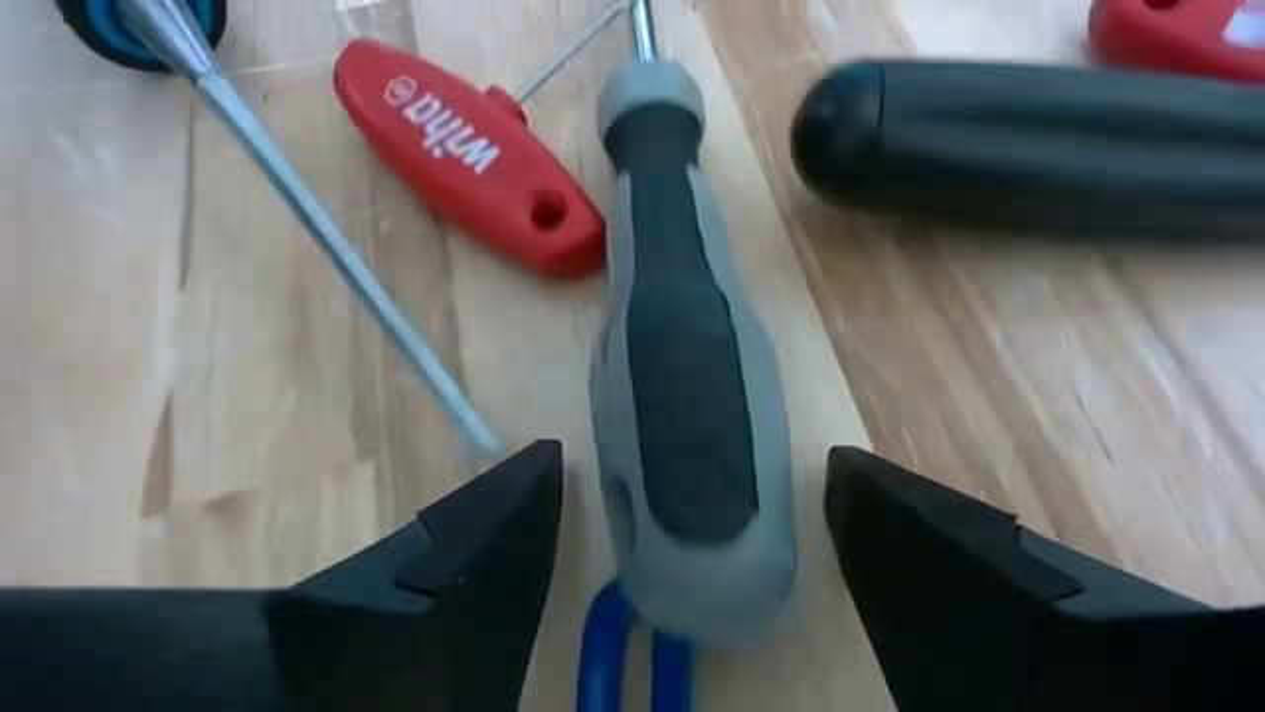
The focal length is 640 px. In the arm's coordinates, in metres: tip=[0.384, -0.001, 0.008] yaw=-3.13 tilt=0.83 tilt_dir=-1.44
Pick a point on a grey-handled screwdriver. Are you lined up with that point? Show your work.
Grey-handled screwdriver: pixel (680, 428)
Where the gripper would land if it went straight down: (697, 473)
Offset right in the image ≈ -0.001 m
Offset up in the image ≈ -0.001 m
Image right, in the arm's axes = (cos(yaw), sin(yaw)) = (cos(-3.13), sin(-3.13)) = (-1.000, -0.012)
Image up, in the arm's axes = (-sin(yaw), cos(yaw)) = (0.012, -1.000)
Move = offset right × image right + offset up × image up = -0.001 × (-1.000, -0.012) + (-0.001) × (0.012, -1.000) = (0.001, 0.001) m
Target = tip + move = (0.384, -0.001) + (0.001, 0.001) = (0.385, 0.000) m
Length of the move = √(0.001² + 0.001²) = 0.001 m
Lined up (within 0.02 m)? 0.001 < 0.02, so yes
